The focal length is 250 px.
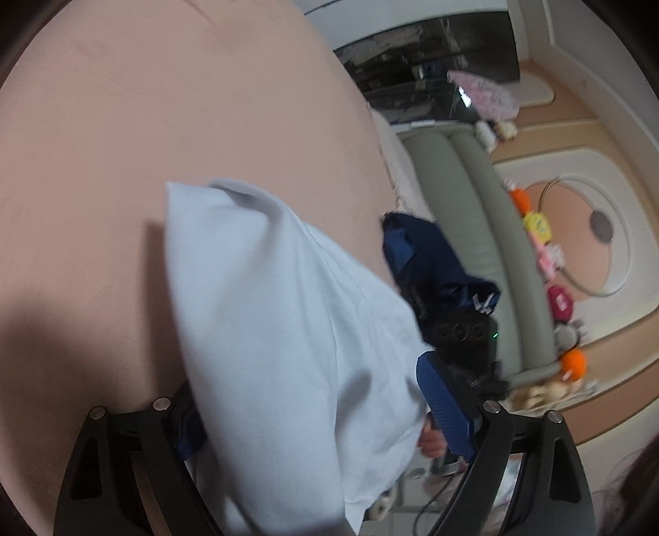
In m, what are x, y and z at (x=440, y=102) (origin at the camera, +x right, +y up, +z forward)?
(1.116, 1.707, 1.844)

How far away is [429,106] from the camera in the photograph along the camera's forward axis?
1914 millimetres

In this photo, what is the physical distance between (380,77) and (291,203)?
2192 millimetres

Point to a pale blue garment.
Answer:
(267, 309)

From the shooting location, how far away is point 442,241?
51.0 cm

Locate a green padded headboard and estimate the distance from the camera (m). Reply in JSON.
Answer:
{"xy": [486, 231], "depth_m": 1.173}

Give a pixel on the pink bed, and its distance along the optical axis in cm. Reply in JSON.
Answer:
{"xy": [164, 103], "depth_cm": 10.6}

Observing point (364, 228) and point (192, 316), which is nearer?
point (192, 316)

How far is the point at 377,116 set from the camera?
1085 mm

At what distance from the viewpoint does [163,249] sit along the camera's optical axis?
0.340ft

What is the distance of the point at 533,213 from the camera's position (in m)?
1.085

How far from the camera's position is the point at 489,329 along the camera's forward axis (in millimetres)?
217

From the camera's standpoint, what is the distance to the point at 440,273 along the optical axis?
45.5 cm

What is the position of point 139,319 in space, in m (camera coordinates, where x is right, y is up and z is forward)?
(-0.079, -0.017, 0.086)

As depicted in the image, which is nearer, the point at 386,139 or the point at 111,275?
the point at 111,275

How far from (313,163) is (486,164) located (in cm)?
155.3

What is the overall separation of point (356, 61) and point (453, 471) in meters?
2.294

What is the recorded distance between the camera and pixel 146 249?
95mm

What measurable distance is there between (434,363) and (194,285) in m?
0.108

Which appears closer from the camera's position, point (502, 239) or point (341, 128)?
point (341, 128)
